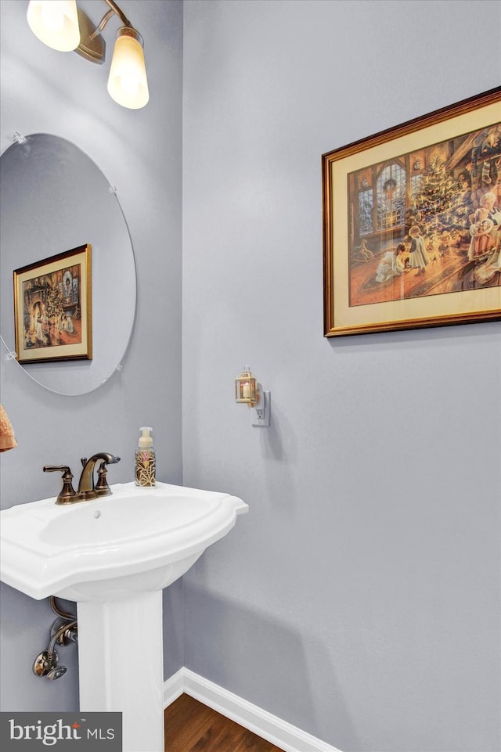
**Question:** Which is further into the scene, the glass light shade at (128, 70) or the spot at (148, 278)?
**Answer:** the spot at (148, 278)

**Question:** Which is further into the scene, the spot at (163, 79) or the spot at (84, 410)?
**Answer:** the spot at (163, 79)

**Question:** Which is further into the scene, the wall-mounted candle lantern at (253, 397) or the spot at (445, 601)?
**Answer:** the wall-mounted candle lantern at (253, 397)

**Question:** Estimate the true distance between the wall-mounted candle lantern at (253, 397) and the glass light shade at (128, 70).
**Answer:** 0.79 m

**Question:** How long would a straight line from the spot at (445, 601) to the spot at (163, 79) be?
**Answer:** 1.47 m

